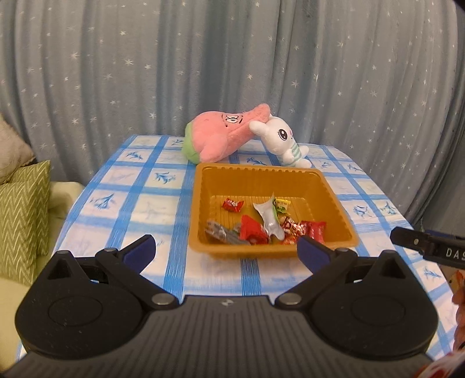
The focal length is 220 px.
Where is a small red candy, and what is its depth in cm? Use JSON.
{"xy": [232, 205], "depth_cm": 41.3}
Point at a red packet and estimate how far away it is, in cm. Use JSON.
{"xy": [315, 230], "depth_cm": 36.0}
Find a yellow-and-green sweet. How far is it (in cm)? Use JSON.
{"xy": [282, 204], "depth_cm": 43.1}
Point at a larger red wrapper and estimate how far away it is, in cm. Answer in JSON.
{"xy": [251, 231], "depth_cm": 32.7}
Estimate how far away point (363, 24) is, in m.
0.54
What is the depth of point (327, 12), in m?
0.53
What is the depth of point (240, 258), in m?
0.33
